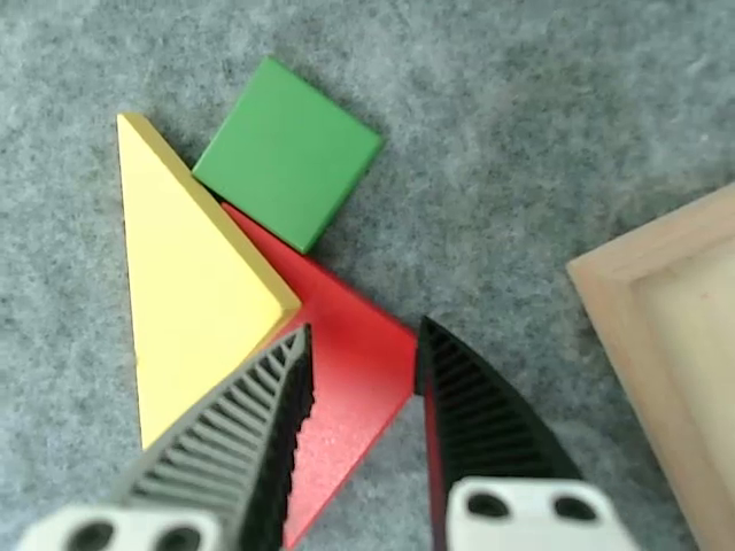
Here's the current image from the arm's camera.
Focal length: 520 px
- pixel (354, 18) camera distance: 13.2 centimeters
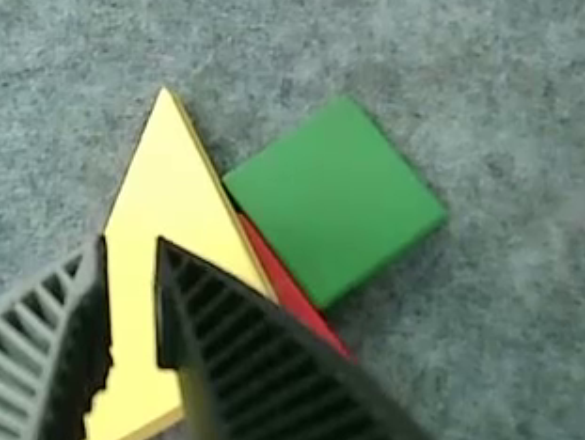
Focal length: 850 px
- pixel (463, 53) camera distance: 20.4 centimeters
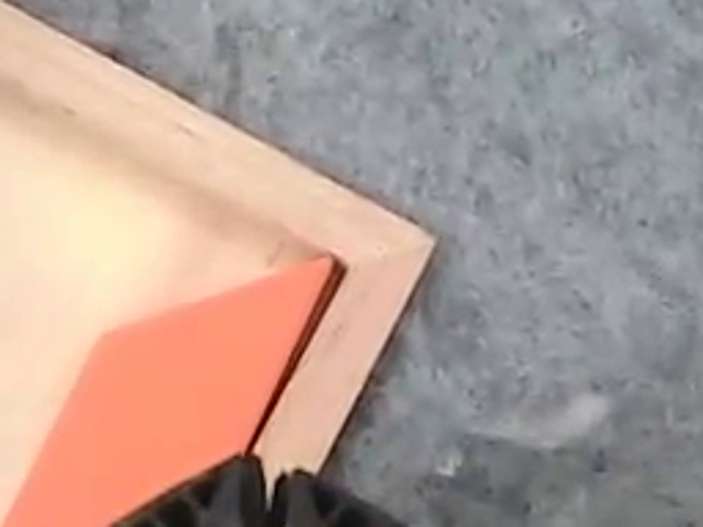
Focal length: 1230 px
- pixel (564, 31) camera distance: 20.4 centimeters
